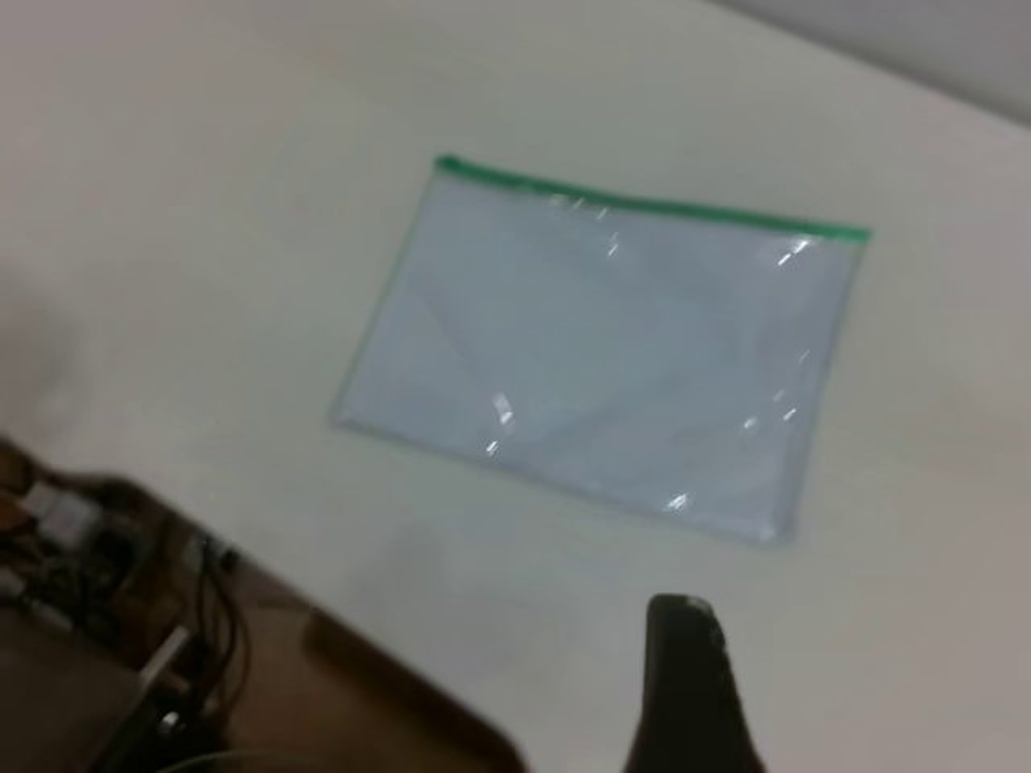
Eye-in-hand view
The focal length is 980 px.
I'm curious how wide the bag is. (Unit: cm) Format: JSON
Answer: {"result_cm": 30.7}
